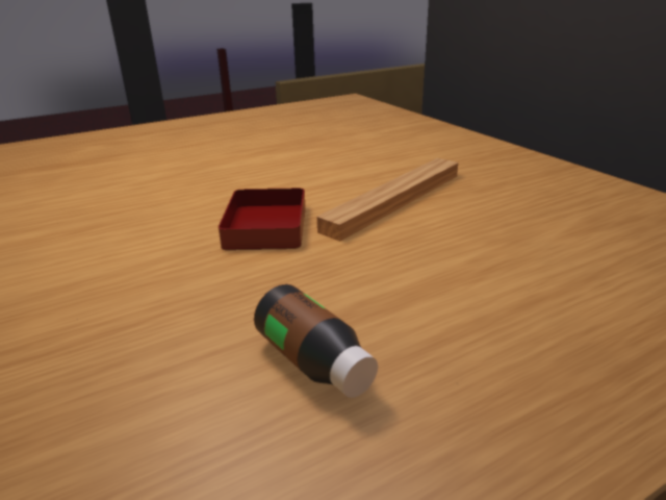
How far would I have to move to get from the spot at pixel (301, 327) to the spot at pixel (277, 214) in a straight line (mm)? 281
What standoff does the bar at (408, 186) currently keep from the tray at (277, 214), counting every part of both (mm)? 16
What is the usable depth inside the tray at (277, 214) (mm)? 23
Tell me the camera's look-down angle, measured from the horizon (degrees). 28
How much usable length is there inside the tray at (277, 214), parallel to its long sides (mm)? 108
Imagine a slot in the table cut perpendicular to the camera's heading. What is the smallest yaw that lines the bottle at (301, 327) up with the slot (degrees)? 52
